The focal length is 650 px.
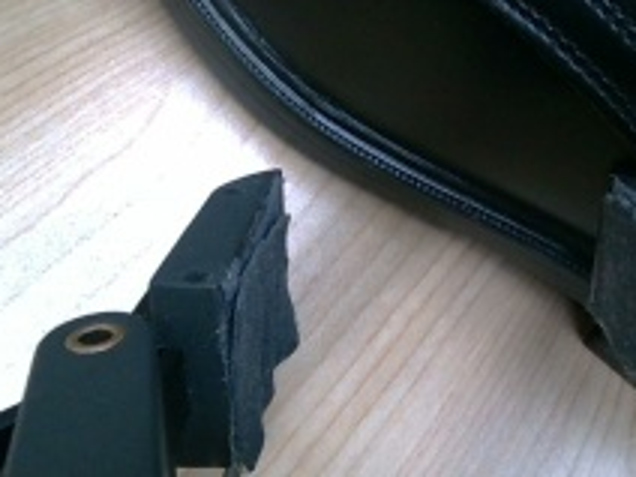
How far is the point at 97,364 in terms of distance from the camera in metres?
0.068

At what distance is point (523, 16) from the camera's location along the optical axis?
0.098m

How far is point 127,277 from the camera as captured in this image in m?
0.131

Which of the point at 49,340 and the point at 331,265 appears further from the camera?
the point at 331,265

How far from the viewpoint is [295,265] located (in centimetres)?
13.8

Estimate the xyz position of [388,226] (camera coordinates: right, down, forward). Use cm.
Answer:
(1.6, -0.3, 14.4)

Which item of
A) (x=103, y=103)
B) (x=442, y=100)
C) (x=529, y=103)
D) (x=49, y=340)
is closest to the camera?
(x=49, y=340)

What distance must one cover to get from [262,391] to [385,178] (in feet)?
0.195

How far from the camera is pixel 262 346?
0.092 metres

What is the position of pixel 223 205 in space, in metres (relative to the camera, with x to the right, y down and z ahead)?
(-0.013, -0.005, 0.094)

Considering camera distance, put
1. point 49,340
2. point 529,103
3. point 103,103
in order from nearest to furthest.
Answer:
point 49,340, point 529,103, point 103,103

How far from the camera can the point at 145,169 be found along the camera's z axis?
13.8 cm

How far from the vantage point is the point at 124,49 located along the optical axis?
0.144 m

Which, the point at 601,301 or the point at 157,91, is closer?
the point at 601,301

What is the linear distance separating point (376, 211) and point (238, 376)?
7.2 centimetres

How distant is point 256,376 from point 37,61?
9.1cm

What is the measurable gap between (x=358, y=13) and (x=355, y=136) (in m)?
0.026

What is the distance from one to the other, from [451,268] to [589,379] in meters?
0.040

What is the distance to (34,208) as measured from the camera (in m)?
0.132

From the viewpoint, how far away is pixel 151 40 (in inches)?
5.73

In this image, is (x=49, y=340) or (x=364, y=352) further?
(x=364, y=352)

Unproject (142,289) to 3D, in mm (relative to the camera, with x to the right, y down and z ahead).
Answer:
(-34, 10, 131)

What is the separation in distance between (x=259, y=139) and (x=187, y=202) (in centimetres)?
2.1
